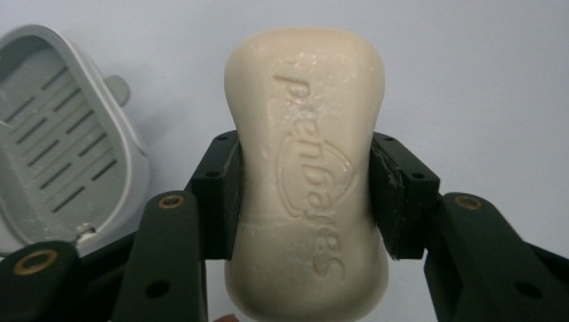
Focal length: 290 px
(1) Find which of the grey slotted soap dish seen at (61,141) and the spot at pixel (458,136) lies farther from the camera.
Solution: The spot at pixel (458,136).
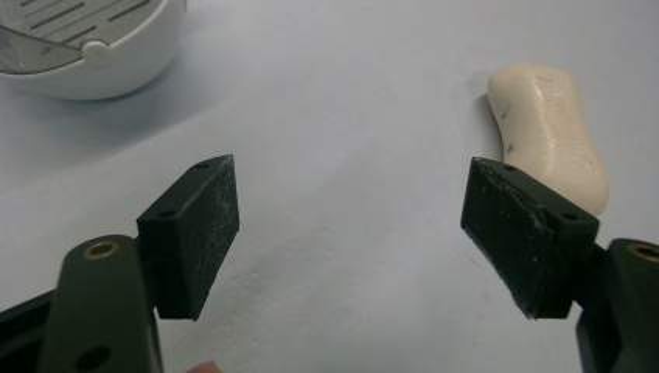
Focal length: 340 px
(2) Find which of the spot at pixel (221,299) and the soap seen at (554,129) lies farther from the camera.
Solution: The soap seen at (554,129).
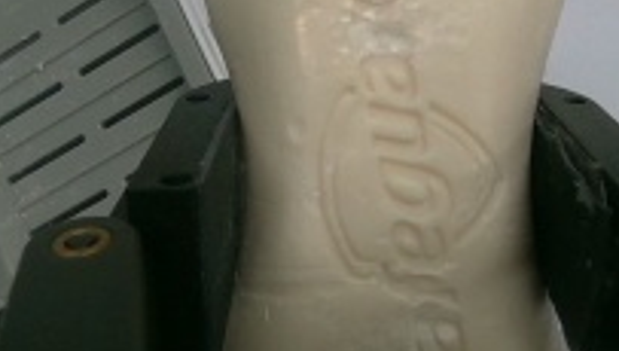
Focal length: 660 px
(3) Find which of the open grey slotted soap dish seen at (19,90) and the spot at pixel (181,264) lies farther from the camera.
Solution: The open grey slotted soap dish seen at (19,90).
